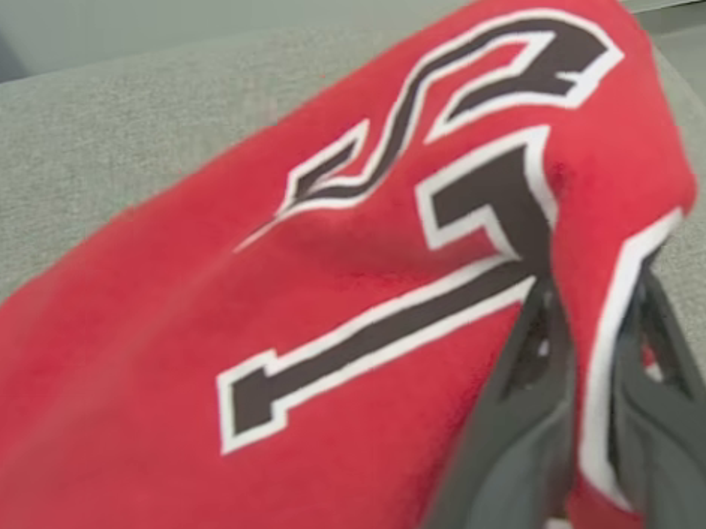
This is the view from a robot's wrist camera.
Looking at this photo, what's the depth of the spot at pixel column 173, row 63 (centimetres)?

34.0cm

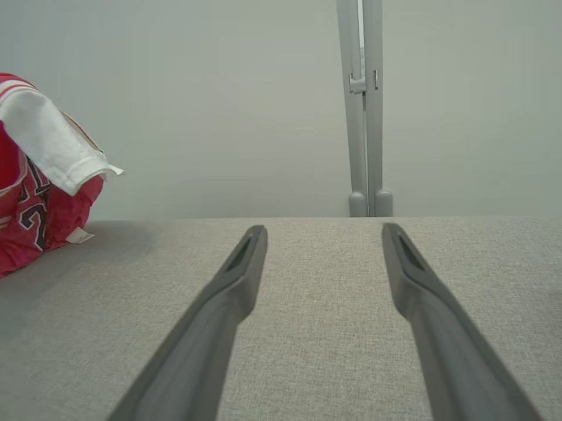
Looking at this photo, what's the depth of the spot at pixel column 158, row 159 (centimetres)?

61.1cm

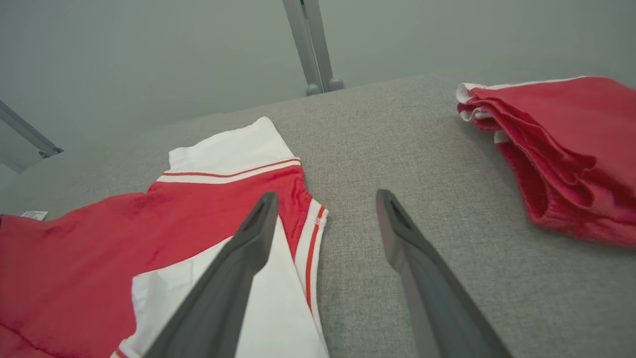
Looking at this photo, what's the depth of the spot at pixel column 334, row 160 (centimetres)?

24.2cm

